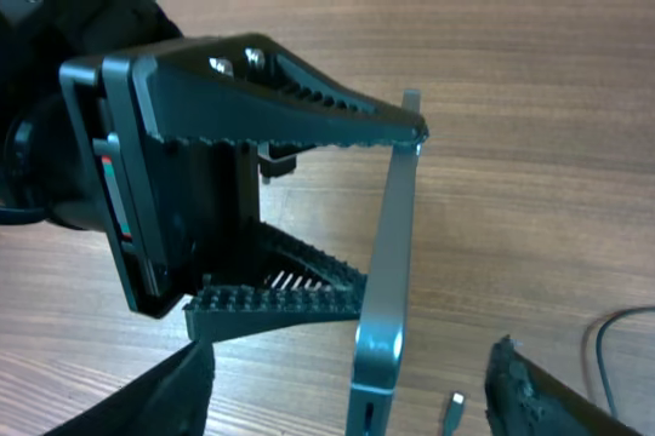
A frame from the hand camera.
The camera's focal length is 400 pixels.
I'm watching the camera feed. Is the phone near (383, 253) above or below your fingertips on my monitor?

Above

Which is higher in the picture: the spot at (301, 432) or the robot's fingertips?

The robot's fingertips

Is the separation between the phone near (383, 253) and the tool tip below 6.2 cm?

Yes

